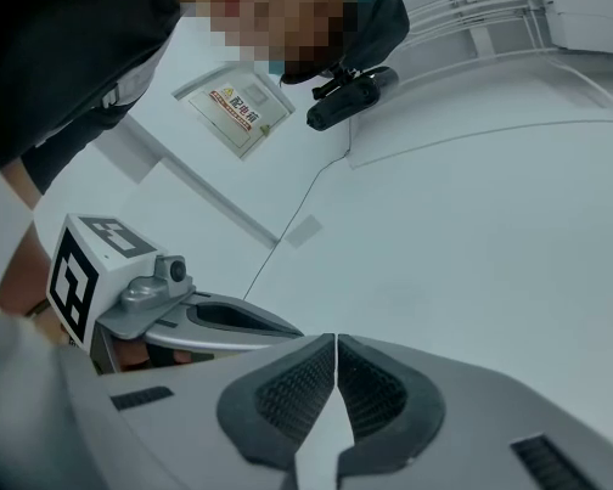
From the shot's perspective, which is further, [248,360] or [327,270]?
[327,270]

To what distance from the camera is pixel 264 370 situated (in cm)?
6.7

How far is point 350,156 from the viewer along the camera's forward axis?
1257 millimetres

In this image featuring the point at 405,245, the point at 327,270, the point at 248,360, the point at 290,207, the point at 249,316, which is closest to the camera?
the point at 248,360

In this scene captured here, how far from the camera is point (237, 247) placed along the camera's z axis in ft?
2.880

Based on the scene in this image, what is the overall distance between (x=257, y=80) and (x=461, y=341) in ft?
5.036

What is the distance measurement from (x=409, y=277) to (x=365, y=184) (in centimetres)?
62.2

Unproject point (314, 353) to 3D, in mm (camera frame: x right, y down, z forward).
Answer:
(3, 53, 83)

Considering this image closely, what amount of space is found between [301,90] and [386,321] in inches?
58.11

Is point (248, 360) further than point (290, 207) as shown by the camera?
No

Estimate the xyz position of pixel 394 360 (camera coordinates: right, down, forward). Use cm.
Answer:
(3.7, 5.1, 6.6)

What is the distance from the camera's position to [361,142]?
1277 millimetres

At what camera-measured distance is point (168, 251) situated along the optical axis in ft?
2.243

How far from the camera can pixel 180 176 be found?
0.712m

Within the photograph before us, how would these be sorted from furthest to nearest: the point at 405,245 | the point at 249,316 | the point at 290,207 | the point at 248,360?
the point at 290,207, the point at 405,245, the point at 249,316, the point at 248,360

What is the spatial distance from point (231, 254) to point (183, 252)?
0.711ft

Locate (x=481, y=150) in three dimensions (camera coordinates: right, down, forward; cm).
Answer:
(72.6, -41.2, 51.5)

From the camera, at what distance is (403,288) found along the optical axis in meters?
0.503

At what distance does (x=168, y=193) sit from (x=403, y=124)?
144.4 centimetres

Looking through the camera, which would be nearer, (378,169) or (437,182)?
(437,182)

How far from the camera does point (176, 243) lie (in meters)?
0.709

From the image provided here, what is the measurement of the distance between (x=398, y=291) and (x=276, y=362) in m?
0.536

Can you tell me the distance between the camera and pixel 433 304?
41.2cm
